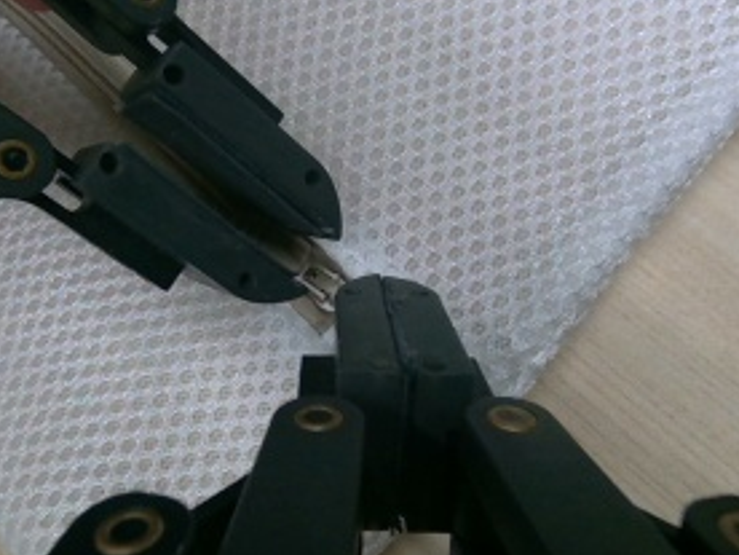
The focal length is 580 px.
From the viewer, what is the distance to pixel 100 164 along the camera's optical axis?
0.088 m

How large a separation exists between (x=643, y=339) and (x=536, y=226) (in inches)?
1.13

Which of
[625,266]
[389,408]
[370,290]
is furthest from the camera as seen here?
[625,266]

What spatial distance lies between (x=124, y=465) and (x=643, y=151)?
119 millimetres

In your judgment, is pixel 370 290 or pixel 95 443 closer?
pixel 370 290

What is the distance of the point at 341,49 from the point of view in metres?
0.130

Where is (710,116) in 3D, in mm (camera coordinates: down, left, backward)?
(-31, -66, -118)

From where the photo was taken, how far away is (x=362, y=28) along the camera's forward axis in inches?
5.13

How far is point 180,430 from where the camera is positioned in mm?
111

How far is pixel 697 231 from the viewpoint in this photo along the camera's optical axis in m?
0.115

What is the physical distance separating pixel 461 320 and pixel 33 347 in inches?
3.59

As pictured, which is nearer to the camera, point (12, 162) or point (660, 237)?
point (12, 162)

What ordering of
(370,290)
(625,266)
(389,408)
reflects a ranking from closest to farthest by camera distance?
1. (389,408)
2. (370,290)
3. (625,266)

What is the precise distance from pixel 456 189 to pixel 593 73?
37mm

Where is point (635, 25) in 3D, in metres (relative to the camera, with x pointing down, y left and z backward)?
(-0.052, -0.054, -0.124)

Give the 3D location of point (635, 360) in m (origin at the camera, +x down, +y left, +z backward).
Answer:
(0.016, -0.049, -0.111)

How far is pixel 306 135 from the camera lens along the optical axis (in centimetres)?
12.6

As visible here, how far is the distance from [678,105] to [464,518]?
9.4cm

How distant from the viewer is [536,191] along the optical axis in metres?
0.119

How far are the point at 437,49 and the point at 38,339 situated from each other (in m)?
0.107

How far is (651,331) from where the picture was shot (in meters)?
0.112

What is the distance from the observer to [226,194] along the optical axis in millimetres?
109

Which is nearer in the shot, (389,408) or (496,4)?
(389,408)
